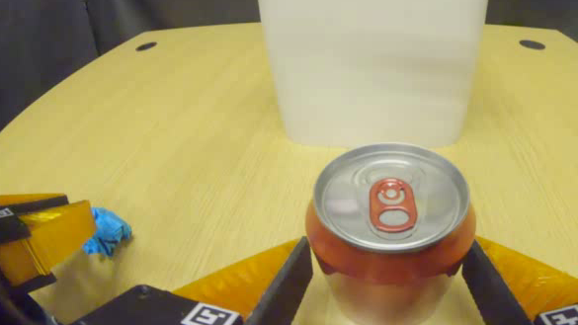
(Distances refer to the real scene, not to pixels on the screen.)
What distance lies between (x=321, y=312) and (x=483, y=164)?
198 millimetres

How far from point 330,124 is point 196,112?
195 millimetres

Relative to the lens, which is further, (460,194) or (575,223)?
(575,223)

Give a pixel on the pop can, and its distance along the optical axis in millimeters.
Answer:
(390, 235), 102 millimeters

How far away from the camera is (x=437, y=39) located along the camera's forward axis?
0.201 m

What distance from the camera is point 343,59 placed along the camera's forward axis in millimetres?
239

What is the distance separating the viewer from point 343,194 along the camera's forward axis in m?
0.118

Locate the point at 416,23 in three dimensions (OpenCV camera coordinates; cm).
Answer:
(9.0, -11.6, 19.6)

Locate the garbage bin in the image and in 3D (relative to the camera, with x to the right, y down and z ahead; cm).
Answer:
(373,8), at (5.7, -12.7, 19.8)

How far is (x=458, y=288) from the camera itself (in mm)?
168

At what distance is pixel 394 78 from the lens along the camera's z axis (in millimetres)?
238

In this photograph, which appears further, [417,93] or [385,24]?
[417,93]

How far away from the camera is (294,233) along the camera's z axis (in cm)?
23.1

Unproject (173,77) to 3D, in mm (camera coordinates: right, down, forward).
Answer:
(-210, -150, 505)

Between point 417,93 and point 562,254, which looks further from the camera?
point 417,93

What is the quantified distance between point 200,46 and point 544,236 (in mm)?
679

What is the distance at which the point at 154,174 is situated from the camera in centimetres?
30.9

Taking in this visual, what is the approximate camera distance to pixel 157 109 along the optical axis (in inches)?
16.53

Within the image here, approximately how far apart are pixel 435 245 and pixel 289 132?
231 millimetres
